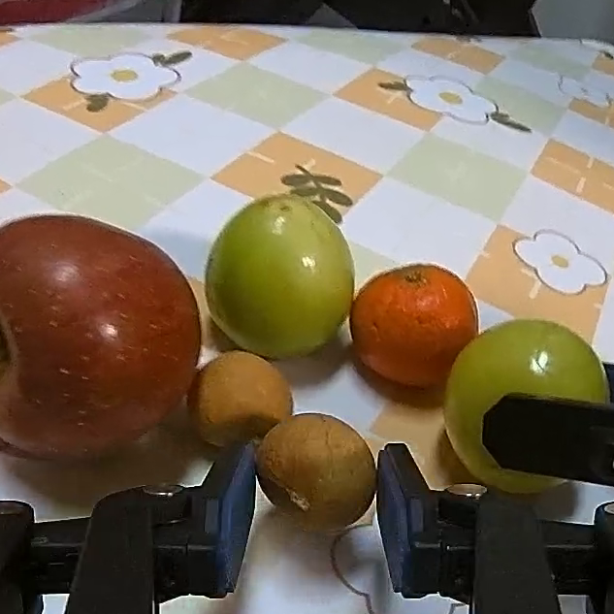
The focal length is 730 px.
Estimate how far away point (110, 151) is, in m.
0.293
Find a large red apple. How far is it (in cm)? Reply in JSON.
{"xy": [71, 334], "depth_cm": 15.2}
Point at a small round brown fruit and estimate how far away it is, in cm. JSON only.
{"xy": [315, 473], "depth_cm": 15.2}
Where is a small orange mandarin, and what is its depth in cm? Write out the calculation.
Position in the image: (412, 323)
Endpoints: (378, 379), (444, 267)
Size in pixels = sqrt((444 - 378)^2 + (379 - 267)^2) = 130 px
Actual size ≈ 4.0 cm
Distance from the camera = focal length * actual size / size in pixels = 730 * 4.0 / 130 = 22.5 cm
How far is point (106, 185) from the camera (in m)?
0.276
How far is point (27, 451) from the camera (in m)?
0.165
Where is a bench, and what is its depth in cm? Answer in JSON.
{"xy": [520, 174], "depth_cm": 34.5}
